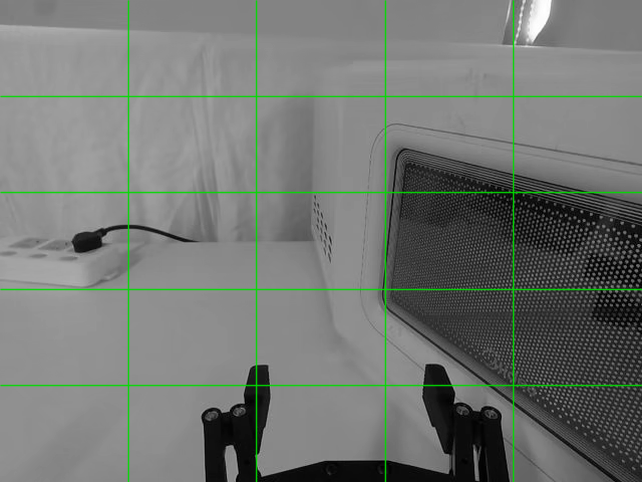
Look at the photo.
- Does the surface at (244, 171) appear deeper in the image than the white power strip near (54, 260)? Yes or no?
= yes
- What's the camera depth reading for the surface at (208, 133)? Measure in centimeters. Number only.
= 63
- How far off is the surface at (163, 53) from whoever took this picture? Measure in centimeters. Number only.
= 59
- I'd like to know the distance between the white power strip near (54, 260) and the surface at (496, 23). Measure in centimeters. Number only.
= 91
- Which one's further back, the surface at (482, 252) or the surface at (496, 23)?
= surface at (496, 23)
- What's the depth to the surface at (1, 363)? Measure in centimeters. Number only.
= 35
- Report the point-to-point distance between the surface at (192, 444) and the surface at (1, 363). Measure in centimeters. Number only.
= 21
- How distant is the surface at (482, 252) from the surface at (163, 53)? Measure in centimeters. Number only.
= 57
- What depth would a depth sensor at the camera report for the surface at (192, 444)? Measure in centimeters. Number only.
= 27
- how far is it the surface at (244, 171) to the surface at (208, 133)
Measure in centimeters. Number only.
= 8
